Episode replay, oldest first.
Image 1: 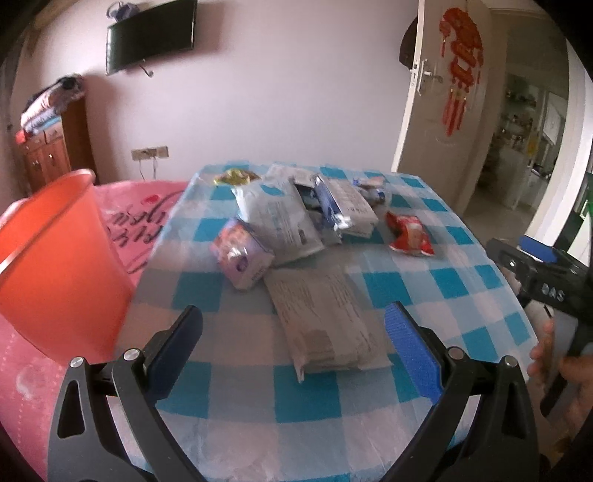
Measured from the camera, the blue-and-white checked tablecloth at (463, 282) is 275 mm away.
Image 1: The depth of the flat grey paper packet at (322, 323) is 200 mm.
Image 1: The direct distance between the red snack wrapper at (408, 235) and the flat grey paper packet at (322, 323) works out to 194 mm.
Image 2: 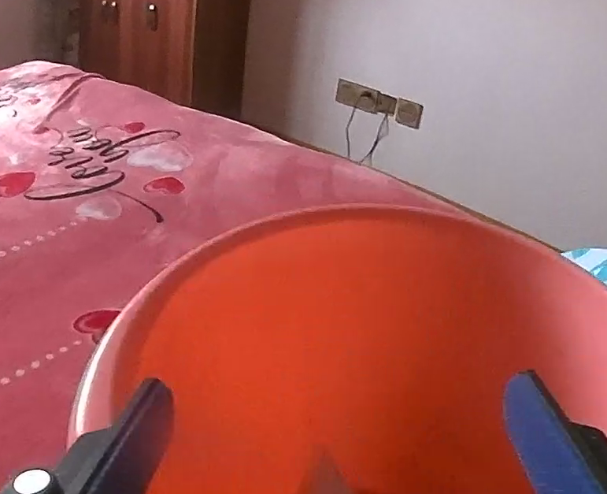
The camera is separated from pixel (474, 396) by 243 mm.
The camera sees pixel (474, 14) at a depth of 1337 mm.
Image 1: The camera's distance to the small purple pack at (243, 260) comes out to 235 mm.
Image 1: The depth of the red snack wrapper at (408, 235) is 303 mm.
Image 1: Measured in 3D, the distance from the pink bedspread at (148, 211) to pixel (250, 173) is 351 mm.
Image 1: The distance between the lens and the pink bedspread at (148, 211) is 522 mm.
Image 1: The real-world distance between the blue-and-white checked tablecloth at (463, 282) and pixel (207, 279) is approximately 367 mm.
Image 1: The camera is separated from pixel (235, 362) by 184 mm.
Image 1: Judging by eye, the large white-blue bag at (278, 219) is 287 mm from the camera.
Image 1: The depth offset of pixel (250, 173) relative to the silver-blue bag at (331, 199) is 75 mm.
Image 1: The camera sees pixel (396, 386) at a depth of 169 mm.
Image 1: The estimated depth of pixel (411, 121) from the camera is 956 mm.
